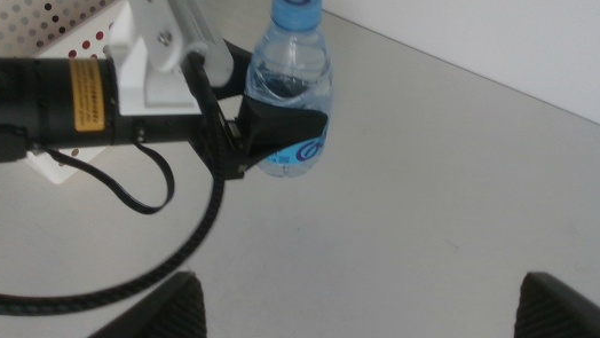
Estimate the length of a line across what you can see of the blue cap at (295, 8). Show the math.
Real size ≈ 2.9 cm
Opposite edges: (271, 8), (321, 8)
Size in pixels = 321 − 271 = 50 px
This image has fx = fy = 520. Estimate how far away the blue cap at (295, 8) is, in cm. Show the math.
Distance from the camera = focal length × real size ÷ size in pixels = 520 × 2.9 ÷ 50 = 30.2 cm
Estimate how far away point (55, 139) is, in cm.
29.5
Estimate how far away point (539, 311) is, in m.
0.10
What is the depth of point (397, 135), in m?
0.56
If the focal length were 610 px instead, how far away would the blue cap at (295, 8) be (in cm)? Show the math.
Distance from the camera = focal length × real size ÷ size in pixels = 610 × 2.9 ÷ 50 = 35.4 cm
